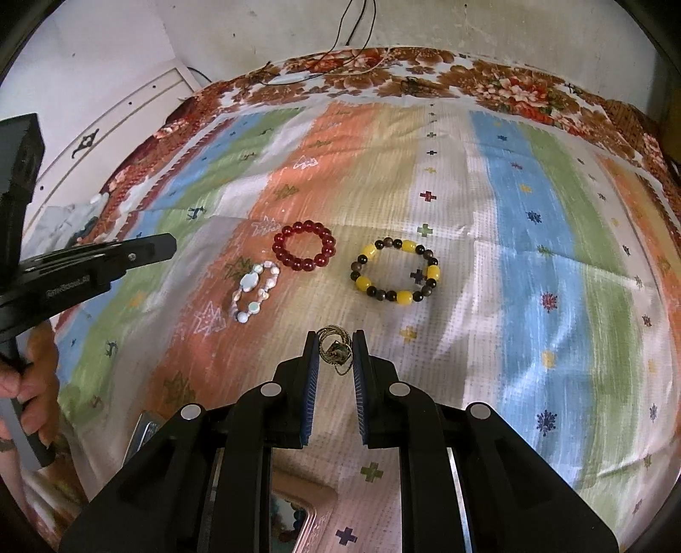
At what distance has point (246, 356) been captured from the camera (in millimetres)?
220

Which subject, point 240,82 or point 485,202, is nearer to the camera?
point 485,202

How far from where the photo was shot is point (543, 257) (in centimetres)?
22.0

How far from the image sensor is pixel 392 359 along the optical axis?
20.1cm

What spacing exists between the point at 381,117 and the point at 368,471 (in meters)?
0.539

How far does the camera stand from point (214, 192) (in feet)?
1.248

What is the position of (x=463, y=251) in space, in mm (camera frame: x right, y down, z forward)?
(124, -28, 241)

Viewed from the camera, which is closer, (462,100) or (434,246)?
(434,246)

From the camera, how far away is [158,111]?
2.400 feet

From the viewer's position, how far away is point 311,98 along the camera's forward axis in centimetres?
57.5

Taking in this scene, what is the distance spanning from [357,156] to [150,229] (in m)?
0.374

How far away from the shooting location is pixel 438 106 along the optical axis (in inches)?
17.75

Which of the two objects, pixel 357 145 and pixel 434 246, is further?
pixel 357 145

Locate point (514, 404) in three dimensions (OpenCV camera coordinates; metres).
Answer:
(0.139, 0.100, 0.156)

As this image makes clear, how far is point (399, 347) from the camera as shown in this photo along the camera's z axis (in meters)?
0.205

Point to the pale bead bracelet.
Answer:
(254, 292)

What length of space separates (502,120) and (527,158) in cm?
16.1

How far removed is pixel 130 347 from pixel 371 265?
30.1cm
